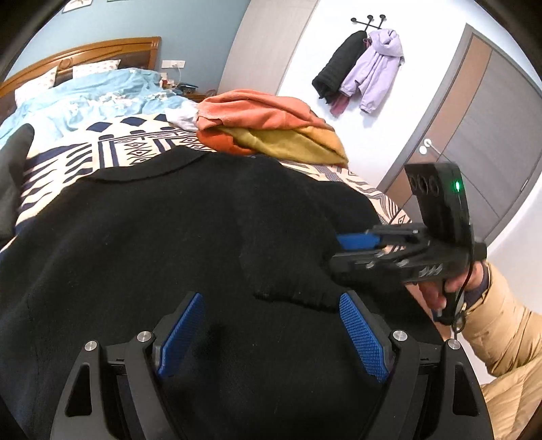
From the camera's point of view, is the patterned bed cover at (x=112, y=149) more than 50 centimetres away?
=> No.
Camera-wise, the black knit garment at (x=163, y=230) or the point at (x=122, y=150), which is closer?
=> The black knit garment at (x=163, y=230).
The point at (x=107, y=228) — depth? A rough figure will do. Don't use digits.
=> Fourteen centimetres.
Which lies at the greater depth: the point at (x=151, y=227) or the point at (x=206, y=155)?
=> The point at (x=206, y=155).
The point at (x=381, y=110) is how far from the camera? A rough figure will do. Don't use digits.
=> One hundred seven centimetres.
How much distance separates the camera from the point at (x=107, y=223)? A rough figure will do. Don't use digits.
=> Fourteen centimetres.
